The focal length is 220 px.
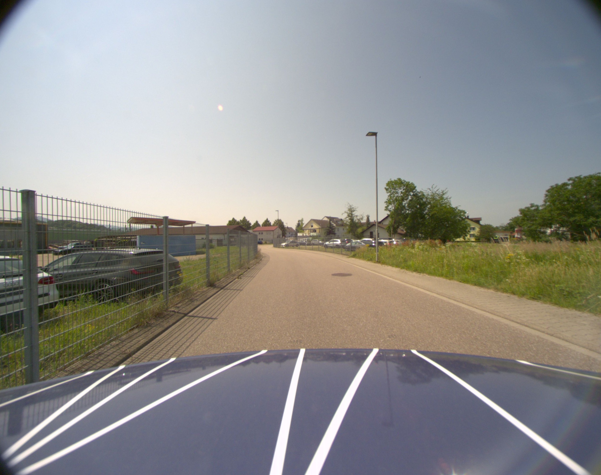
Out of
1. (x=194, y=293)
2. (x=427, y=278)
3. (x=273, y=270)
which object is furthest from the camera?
(x=273, y=270)

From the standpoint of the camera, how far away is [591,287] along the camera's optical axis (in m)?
4.20

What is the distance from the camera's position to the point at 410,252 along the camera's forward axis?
10.9 metres

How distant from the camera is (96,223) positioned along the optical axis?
318 centimetres

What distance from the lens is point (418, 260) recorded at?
9732 mm

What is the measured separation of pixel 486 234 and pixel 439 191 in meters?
42.7

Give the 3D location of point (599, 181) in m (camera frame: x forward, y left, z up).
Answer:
(30.68, -43.18, 8.06)

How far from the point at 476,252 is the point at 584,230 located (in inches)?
1916

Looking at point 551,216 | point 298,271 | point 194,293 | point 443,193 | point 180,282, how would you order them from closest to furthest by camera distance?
point 180,282
point 194,293
point 298,271
point 551,216
point 443,193

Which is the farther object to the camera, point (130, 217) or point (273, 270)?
point (130, 217)

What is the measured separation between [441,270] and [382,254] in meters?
5.19

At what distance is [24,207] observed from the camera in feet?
7.63

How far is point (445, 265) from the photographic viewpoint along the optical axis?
7969mm

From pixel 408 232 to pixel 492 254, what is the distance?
48.9 m

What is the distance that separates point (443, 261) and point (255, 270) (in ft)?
29.1

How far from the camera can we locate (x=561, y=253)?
545 cm

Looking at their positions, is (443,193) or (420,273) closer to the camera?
(420,273)

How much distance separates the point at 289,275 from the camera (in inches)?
403

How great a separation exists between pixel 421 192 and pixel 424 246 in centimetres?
4539

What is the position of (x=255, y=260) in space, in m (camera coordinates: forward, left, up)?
(17.43, 3.57, -1.85)

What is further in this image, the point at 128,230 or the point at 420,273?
the point at 420,273

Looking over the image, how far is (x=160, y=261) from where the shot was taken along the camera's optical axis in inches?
185

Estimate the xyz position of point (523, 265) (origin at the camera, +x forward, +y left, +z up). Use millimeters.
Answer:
(5839, -6140, -771)
